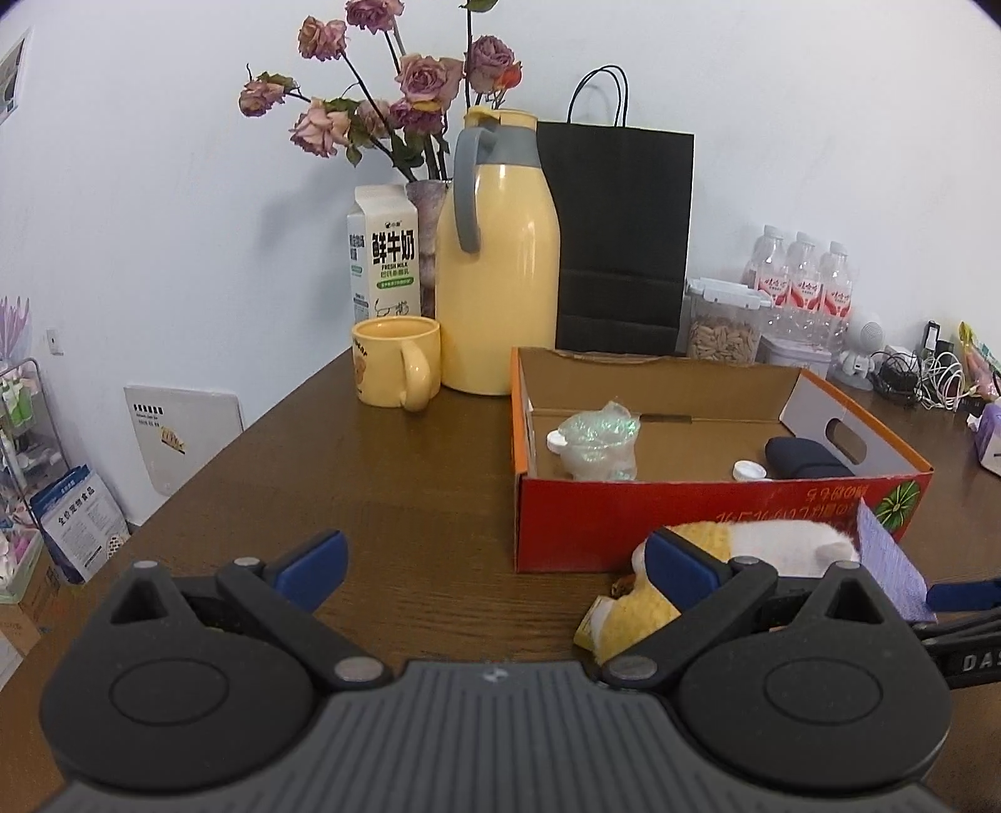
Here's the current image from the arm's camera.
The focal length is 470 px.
In the wrist camera image, does the yellow mug need to be moved right or left to be at the black paper bag at pixel (x=620, y=184)?

right

right or left: to end up in the horizontal centre of the frame, which way does the red cardboard box at pixel (x=707, y=416) move?

left

Which side of the image would the milk carton at pixel (x=380, y=218) move toward on its way to the red cardboard box at pixel (x=707, y=416), the left or the right?

right

